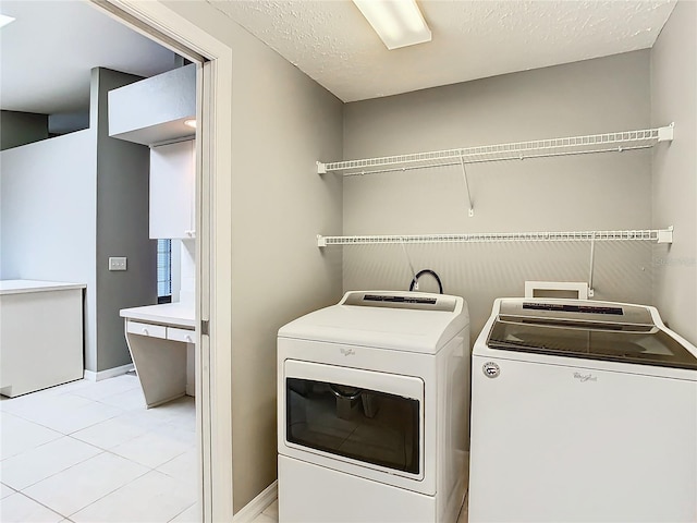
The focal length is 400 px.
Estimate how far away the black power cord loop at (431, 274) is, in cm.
247.1
